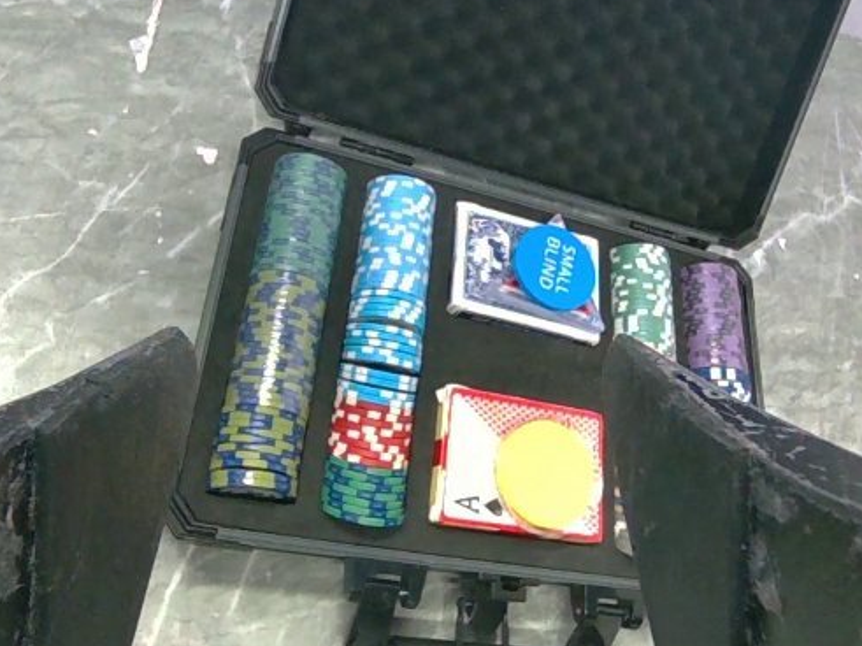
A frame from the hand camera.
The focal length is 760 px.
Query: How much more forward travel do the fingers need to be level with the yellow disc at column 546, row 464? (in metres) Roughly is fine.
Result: Estimated 0.07 metres.
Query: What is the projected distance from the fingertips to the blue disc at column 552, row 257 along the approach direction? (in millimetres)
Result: Looks like 181 millimetres.
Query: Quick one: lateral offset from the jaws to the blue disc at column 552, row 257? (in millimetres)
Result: That's 72 millimetres right.
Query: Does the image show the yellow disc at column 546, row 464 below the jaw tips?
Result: Yes.
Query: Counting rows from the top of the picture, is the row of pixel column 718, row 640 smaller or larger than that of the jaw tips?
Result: The row number is larger for pixel column 718, row 640.
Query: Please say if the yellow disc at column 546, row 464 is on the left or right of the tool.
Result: Right, judging by the image.
